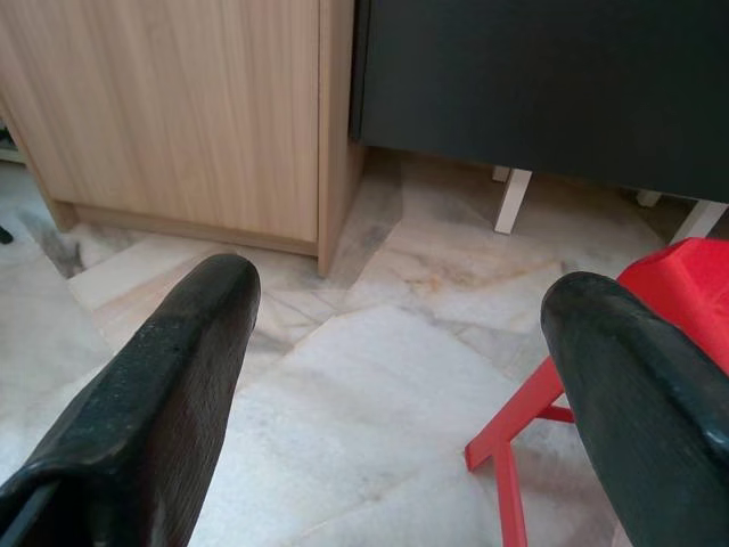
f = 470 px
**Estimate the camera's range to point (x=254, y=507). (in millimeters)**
602

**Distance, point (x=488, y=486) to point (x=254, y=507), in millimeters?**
319

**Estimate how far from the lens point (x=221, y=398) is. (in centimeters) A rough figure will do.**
8

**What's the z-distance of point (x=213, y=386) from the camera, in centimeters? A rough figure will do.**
8

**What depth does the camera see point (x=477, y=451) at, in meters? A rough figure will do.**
0.64

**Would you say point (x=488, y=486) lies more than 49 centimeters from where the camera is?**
Yes

